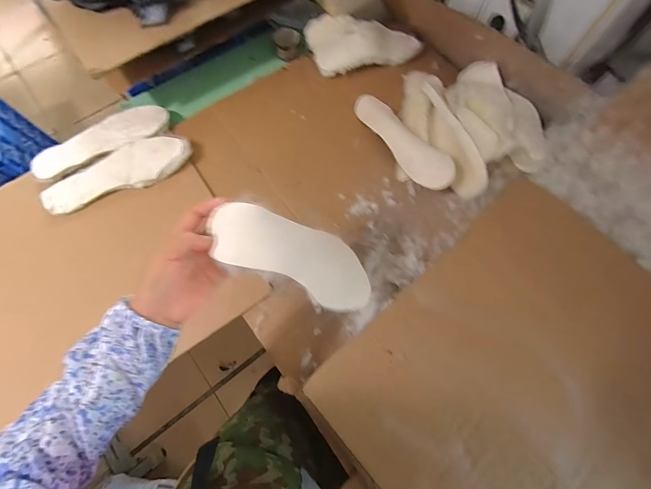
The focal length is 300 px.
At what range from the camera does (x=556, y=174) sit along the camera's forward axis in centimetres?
55.6

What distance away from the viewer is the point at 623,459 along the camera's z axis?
1.411 feet

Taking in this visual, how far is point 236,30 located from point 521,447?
0.958m

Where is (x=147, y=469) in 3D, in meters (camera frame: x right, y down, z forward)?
(-0.601, 0.762, 1.023)

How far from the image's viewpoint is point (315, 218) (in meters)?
0.592

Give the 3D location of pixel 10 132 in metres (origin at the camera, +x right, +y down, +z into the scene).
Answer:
(-1.172, -0.417, 1.124)

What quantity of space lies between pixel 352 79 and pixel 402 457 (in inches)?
28.76

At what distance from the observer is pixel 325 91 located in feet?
2.211

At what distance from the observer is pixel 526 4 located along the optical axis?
55.1 cm

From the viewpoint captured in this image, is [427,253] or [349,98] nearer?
[427,253]

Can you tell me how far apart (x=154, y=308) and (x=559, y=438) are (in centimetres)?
57.9

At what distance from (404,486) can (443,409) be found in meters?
0.119

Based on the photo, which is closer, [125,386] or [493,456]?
[125,386]

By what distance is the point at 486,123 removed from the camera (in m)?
0.551

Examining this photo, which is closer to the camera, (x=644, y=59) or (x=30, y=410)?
(x=30, y=410)

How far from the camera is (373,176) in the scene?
612 millimetres

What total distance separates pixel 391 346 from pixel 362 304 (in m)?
0.092

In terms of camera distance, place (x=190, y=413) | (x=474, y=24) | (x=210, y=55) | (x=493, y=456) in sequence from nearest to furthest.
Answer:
(x=493, y=456)
(x=474, y=24)
(x=210, y=55)
(x=190, y=413)

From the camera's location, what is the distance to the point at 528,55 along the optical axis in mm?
564

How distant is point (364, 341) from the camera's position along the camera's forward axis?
0.507 metres

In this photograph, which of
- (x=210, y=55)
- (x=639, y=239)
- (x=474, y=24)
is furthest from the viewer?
(x=210, y=55)

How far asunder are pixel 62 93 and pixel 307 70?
5.181 ft

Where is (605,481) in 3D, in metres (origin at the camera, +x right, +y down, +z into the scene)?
(0.392, 0.332, 0.423)
